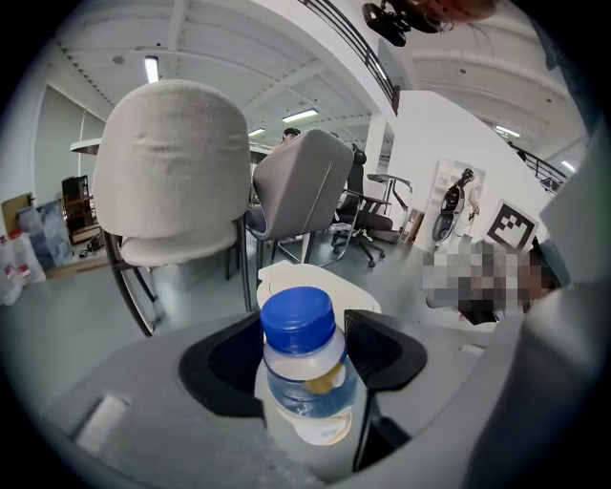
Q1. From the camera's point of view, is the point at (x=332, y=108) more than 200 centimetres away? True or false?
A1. True.

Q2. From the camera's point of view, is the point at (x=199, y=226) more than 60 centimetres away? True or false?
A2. False.

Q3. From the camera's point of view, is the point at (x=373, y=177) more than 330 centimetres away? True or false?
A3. False.

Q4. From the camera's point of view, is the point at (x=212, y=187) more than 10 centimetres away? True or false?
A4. True.

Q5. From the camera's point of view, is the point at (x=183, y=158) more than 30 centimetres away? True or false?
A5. False.

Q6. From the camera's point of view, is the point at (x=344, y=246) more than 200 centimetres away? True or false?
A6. False.

